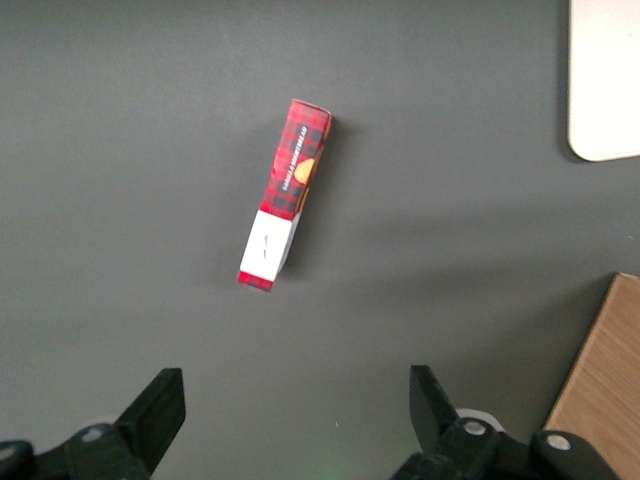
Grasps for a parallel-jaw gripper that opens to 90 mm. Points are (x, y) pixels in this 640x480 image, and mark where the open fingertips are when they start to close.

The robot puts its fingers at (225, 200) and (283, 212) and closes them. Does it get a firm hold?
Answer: No

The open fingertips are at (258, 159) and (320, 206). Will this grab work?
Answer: Yes

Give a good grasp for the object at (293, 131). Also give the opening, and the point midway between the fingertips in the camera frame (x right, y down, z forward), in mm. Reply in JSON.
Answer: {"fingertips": [[260, 189], [309, 207]], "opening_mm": 59, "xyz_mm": [-43, -53, 443]}

